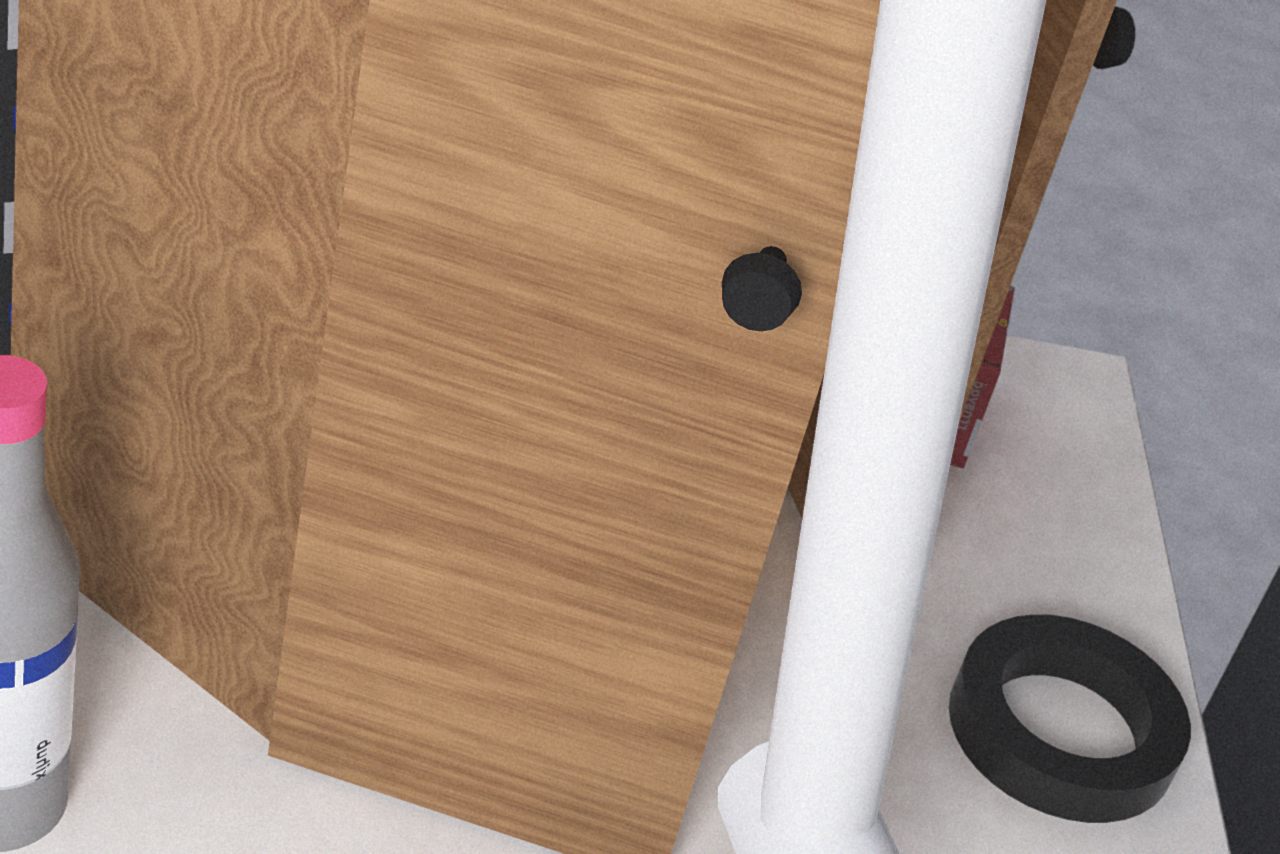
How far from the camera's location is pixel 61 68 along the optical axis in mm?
895

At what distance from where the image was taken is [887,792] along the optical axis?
3.480 ft

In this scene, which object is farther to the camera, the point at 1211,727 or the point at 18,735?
the point at 1211,727

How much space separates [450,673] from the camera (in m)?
0.94

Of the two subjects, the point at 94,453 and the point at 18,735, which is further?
the point at 94,453

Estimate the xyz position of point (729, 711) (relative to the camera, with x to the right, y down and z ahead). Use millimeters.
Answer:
(43, 137, 1081)

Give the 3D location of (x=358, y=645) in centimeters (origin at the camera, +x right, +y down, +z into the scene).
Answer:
(-11.8, 9.2, 94.5)

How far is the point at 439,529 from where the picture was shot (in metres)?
0.89

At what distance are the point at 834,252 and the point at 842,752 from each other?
0.17 m

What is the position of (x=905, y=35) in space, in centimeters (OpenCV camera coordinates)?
(6.4, -9.5, 54.5)

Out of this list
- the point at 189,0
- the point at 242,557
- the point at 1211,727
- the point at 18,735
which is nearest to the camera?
the point at 189,0

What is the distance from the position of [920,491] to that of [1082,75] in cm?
34.7

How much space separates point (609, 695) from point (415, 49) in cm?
29.5

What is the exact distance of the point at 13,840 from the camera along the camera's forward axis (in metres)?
0.94

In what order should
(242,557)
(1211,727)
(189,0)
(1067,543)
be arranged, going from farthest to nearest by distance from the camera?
(1211,727) > (1067,543) > (242,557) > (189,0)

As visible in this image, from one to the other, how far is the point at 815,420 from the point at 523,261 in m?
0.40

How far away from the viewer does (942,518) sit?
4.012ft

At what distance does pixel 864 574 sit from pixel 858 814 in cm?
11.6

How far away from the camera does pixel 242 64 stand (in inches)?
32.53

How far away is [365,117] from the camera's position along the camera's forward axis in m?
0.79

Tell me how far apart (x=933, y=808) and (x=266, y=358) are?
0.39 metres

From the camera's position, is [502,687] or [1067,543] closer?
[502,687]

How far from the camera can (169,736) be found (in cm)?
100.2
